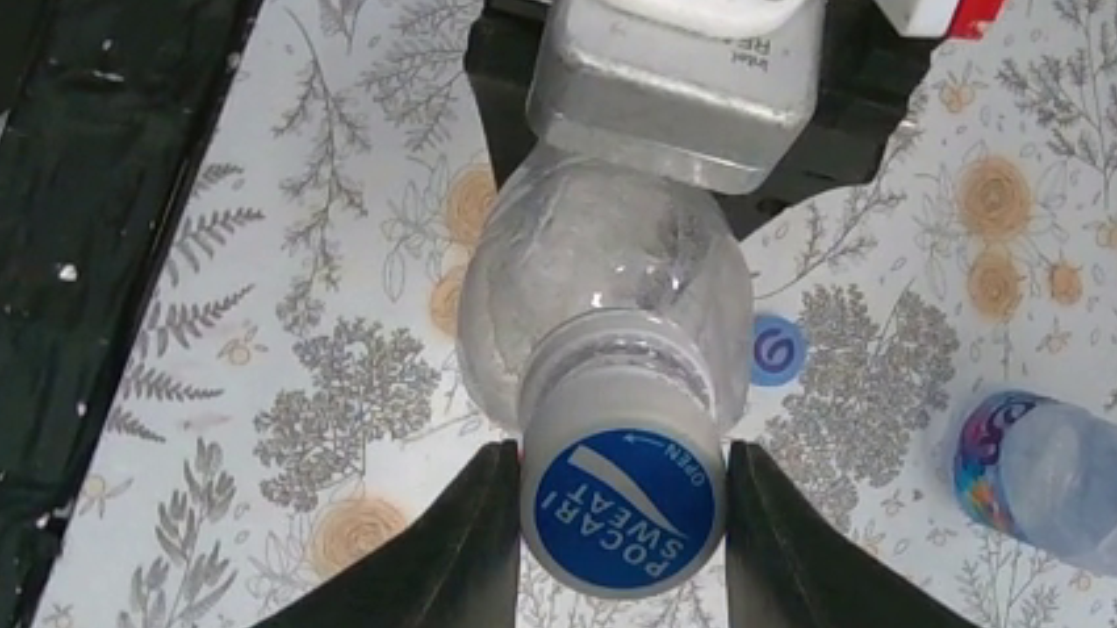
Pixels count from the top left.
spatial distance the blue label seen at [626, 505] to the bottle seen at [603, 329]:
2.9 cm.
measured depth of the blue label seen at [626, 505]:
13.6 cm.
the blue label seen at [626, 505] width, estimated:
2.4 cm.
